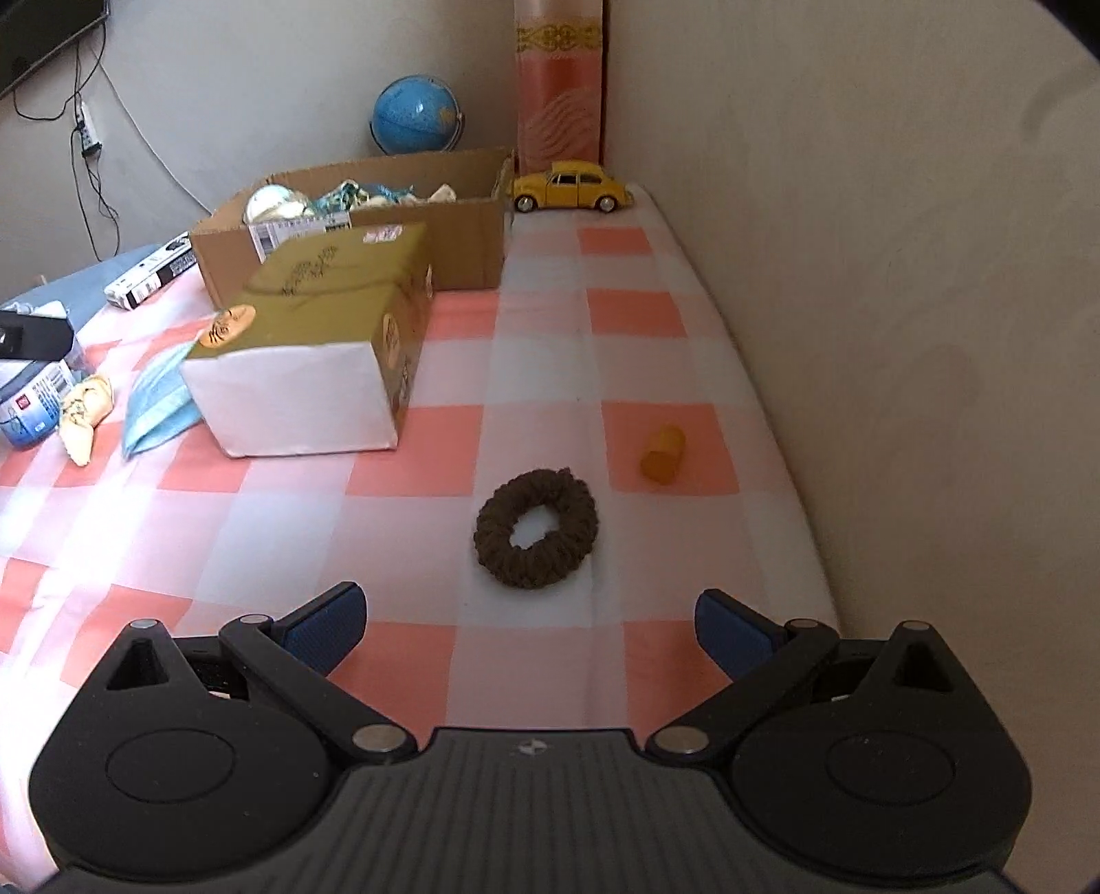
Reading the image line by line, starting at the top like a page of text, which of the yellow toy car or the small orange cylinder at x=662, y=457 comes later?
the small orange cylinder

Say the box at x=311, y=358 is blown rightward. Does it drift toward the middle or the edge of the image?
the middle

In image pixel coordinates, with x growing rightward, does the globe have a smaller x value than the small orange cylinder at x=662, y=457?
yes

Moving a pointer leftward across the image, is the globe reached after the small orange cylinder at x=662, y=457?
yes

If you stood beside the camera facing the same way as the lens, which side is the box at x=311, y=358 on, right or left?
left

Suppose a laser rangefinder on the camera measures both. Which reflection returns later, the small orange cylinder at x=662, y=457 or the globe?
the globe

